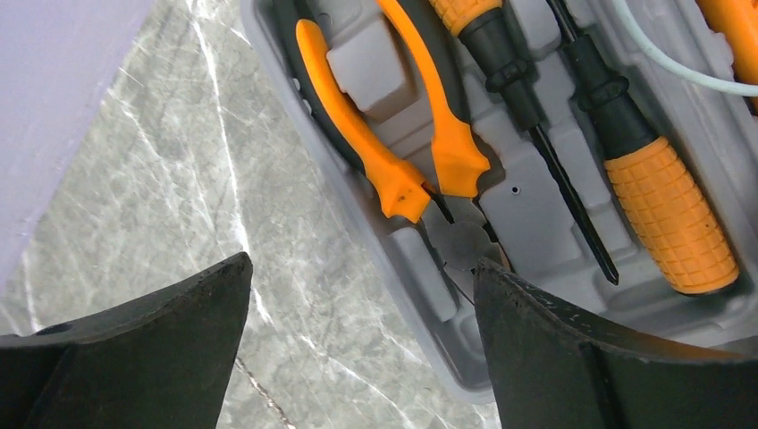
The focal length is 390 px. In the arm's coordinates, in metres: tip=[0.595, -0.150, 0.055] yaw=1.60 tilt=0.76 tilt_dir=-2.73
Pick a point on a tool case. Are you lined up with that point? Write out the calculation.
Tool case: at (703, 118)
Going straight down, the gripper lands at: (372, 254)
Error right in the image ≈ 0.109 m
Error up in the image ≈ 0.054 m
Image right, in the arm's axes = (cos(yaw), sin(yaw)) = (cos(1.60), sin(1.60)) = (-0.029, 1.000)
Image up, in the arm's axes = (-sin(yaw), cos(yaw)) = (-1.000, -0.029)
Move = error right * image right + error up * image up = 0.109 * (-0.029, 1.000) + 0.054 * (-1.000, -0.029) = (-0.057, 0.107) m
New position = tip + move = (0.595, -0.150) + (-0.057, 0.107) = (0.538, -0.043) m
Length of the move = sqrt((-0.057)^2 + 0.107^2) = 0.121 m
Lined up (within 0.02 m)? 0.121 >= 0.02, so no
